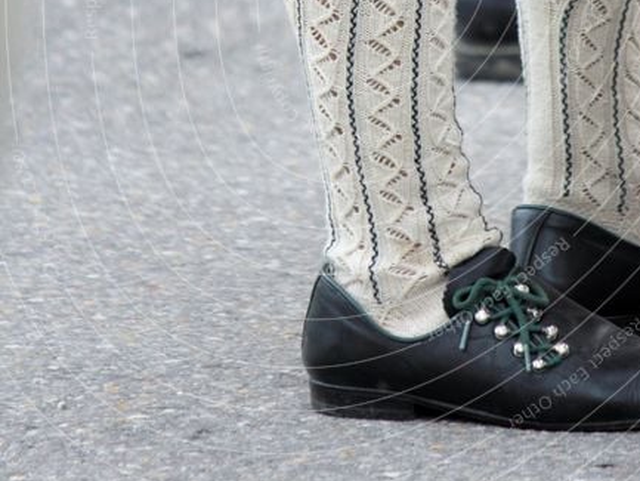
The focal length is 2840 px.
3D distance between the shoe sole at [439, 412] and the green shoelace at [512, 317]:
0.08 metres
